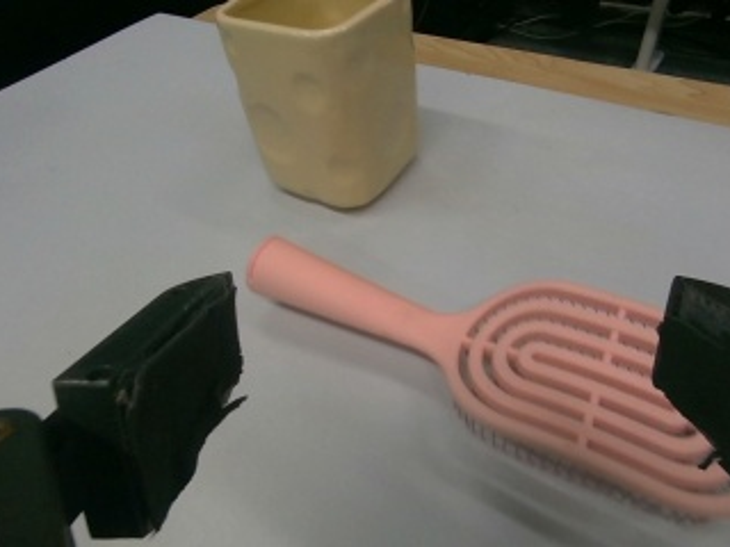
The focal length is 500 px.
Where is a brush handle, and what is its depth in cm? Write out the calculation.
Position in the image: (290, 276)
Endpoints: (254, 257), (433, 345)
Size in the image = √((433 − 254)² + (345 − 257)²) = 199 px
Physical size ≈ 9.4 cm
Distance = focal length × physical size ÷ size in the image = 500 × 9.4 ÷ 199 = 23.6 cm
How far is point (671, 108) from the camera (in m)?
0.388
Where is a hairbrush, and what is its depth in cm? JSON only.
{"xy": [544, 356], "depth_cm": 19.3}
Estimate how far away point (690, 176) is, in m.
0.300
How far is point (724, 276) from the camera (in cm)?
24.7
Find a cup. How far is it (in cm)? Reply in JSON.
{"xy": [318, 51], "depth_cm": 22.6}
